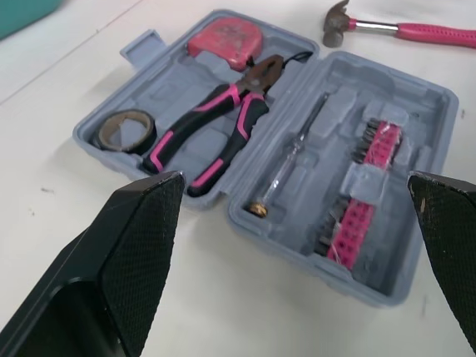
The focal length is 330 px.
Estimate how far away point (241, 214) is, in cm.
20.7
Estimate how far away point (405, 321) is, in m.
0.19
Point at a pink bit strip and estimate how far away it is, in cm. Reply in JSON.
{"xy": [231, 91], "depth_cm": 26.8}
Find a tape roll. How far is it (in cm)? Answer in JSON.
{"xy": [111, 126], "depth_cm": 25.1}
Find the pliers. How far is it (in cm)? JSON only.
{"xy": [248, 91], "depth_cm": 27.6}
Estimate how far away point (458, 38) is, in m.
0.35
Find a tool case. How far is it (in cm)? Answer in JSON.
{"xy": [172, 80], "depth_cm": 28.5}
